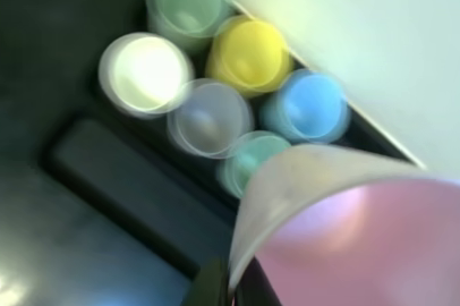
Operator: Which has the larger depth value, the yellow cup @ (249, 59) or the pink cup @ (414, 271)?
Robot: The yellow cup.
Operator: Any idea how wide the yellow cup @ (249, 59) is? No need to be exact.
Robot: Around 8 cm.
